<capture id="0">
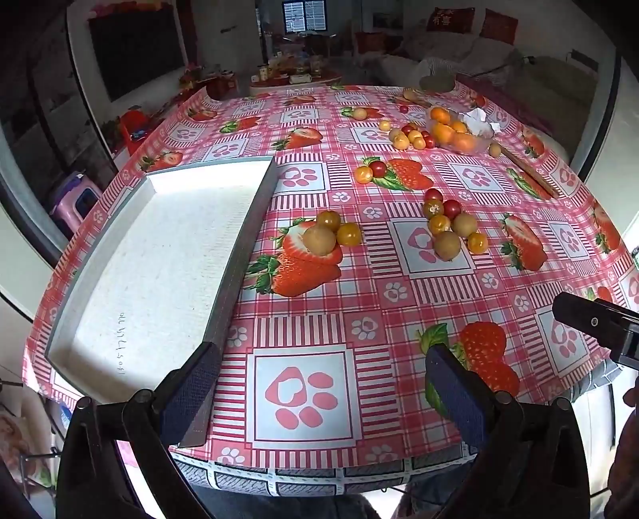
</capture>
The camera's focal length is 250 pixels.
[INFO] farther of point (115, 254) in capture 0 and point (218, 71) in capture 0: point (218, 71) in capture 0
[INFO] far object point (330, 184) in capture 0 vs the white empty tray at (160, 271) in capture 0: point (330, 184) in capture 0
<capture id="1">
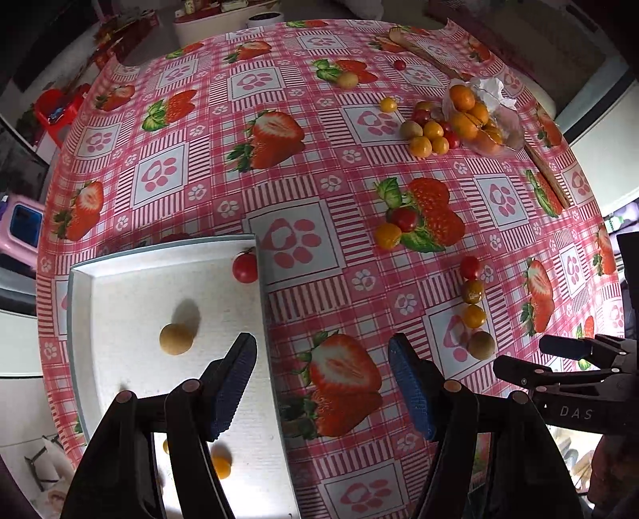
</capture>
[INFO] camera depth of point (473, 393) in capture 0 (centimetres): 6
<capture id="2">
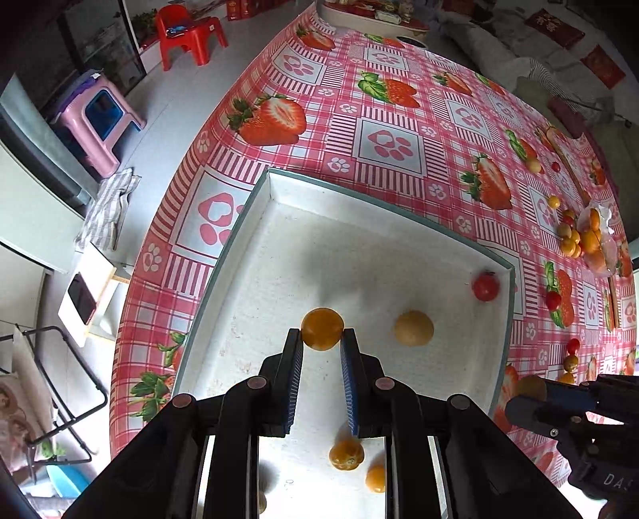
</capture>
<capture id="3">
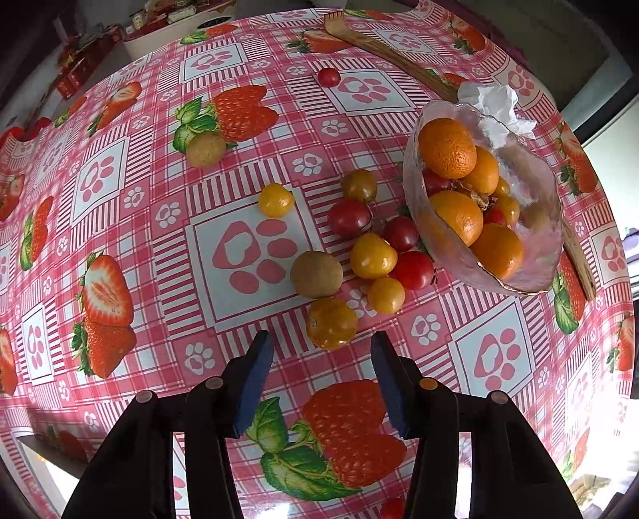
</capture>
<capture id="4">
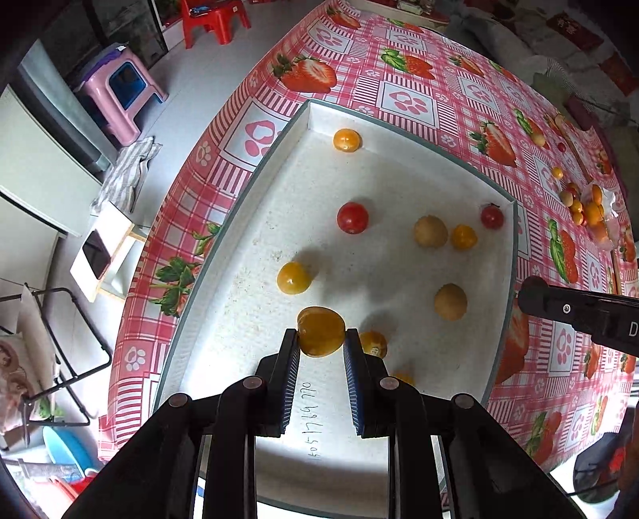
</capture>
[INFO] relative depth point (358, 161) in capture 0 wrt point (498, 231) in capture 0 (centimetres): 8
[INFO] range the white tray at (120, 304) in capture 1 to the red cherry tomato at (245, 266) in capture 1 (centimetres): 14
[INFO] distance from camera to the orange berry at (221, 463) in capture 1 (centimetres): 14
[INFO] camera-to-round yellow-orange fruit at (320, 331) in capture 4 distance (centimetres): 11
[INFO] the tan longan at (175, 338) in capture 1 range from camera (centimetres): 16
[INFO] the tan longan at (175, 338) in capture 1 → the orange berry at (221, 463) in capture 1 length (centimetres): 11
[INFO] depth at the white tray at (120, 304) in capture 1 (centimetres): 18
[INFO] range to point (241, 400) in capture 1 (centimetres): 17
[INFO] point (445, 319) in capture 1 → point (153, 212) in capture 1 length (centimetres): 30
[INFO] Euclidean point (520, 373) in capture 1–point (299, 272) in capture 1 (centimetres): 19
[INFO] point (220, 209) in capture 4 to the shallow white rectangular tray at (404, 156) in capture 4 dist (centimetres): 16
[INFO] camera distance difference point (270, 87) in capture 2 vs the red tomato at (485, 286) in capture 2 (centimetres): 4
